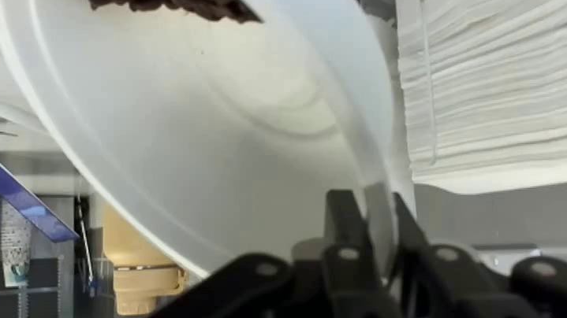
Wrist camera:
What depth does the camera see the held bowl at (221, 114) at (cm)?
Answer:
23.8
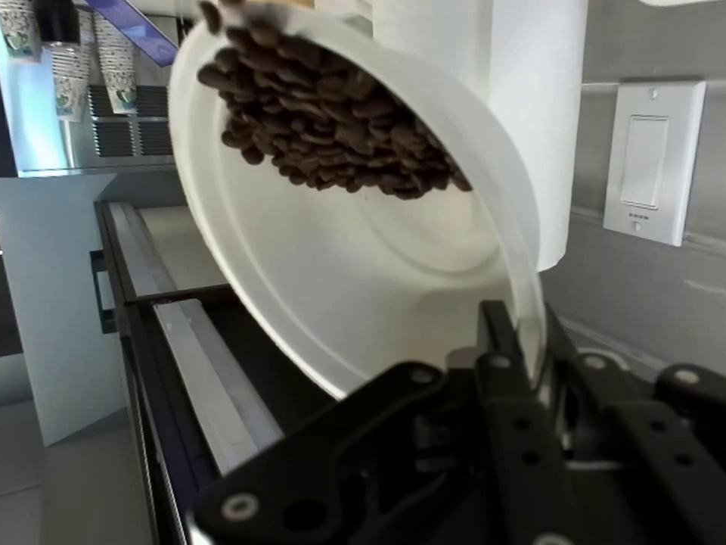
What depth does the camera see the held bowl at (318, 280) at (cm)?
Answer:
24.1
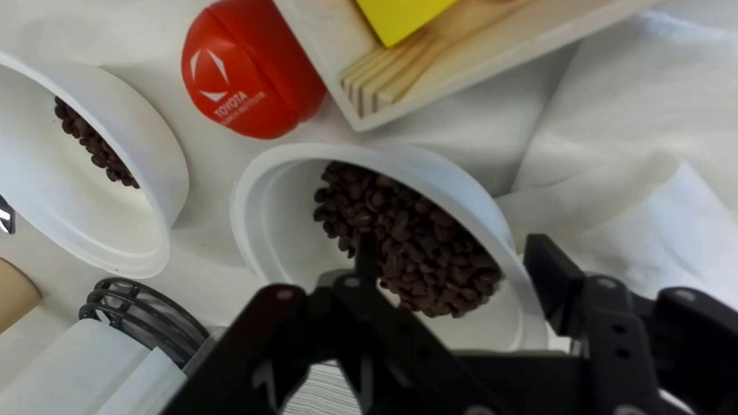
What depth does the camera see the pale wooden box at (332, 48) at (cm)?
Answer:
12.9
